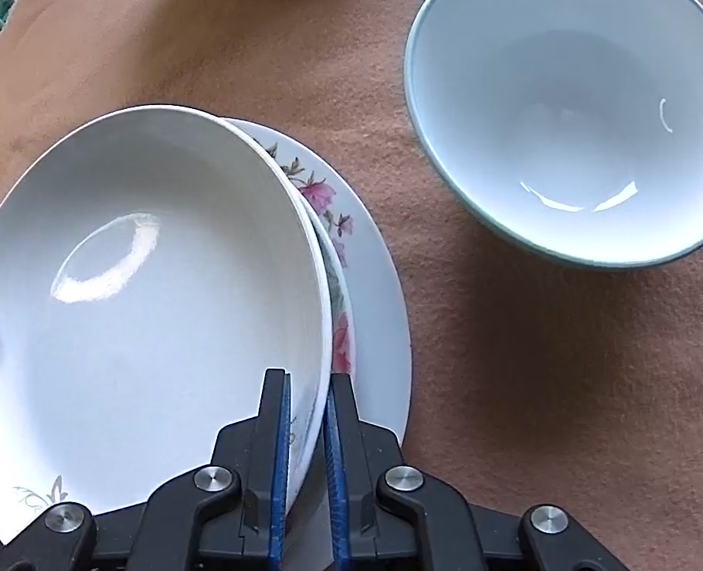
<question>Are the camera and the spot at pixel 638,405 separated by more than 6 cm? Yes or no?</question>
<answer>yes</answer>
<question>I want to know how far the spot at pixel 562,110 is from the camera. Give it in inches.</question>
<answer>5.8 in from the camera.</answer>
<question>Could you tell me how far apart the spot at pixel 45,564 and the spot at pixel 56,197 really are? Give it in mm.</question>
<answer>The distance is about 165 mm.</answer>
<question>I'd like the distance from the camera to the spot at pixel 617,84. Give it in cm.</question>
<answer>I'd estimate 13.5 cm.</answer>
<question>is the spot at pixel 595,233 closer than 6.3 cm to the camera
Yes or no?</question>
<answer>no</answer>
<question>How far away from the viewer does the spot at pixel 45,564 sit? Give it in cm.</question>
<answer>That's 5.1 cm.</answer>
